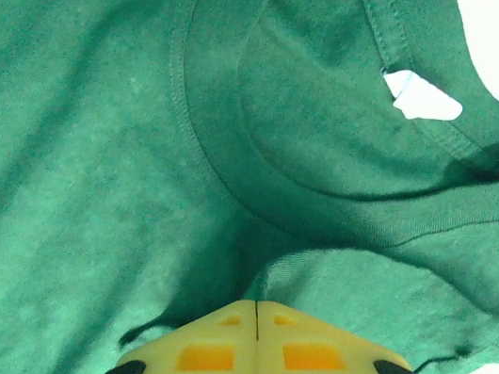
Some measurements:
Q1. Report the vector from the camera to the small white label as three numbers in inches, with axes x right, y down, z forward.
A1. 2.7, -1.3, 5.8

